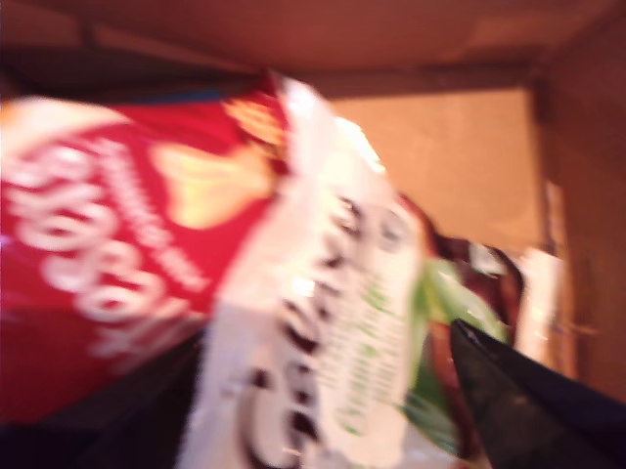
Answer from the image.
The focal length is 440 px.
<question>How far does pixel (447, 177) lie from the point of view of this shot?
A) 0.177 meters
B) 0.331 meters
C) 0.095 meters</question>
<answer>A)</answer>
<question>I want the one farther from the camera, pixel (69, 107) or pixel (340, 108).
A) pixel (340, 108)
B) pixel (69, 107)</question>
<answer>A)</answer>
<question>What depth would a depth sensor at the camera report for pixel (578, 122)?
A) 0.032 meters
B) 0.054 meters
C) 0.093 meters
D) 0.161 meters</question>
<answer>D)</answer>
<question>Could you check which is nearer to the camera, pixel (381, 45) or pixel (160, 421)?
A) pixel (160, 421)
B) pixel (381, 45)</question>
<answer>A)</answer>
